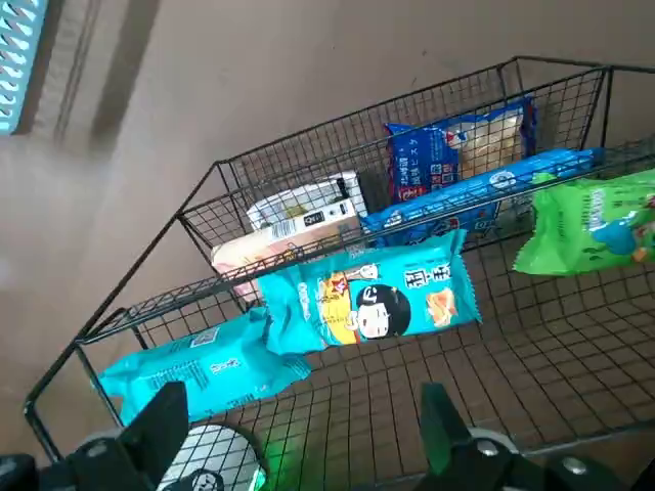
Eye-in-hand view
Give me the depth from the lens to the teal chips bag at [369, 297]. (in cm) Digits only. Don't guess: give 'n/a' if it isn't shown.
22
